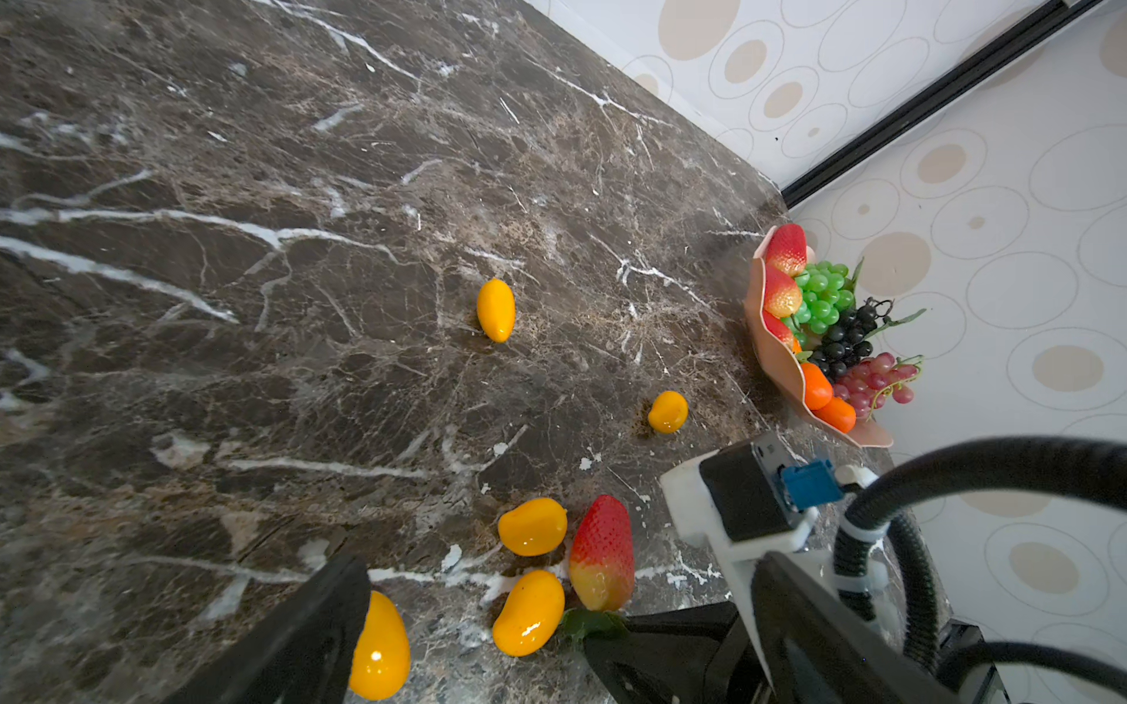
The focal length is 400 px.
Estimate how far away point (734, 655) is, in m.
0.160
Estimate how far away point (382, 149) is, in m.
0.261
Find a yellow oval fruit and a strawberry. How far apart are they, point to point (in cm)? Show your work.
Yellow oval fruit: pixel (530, 617), depth ≈ 18.8 cm
Strawberry: pixel (600, 568), depth ≈ 21.0 cm
Offset across the image ≈ 3.7 cm
Depth offset = 21.0 − 18.8 = 2.2 cm
Distance = √(offset across the image² + depth offset²) = √(3.7² + 2.2²) = 4.3 cm
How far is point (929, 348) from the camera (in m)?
0.639
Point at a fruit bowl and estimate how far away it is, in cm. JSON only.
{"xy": [776, 360], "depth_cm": 38.3}
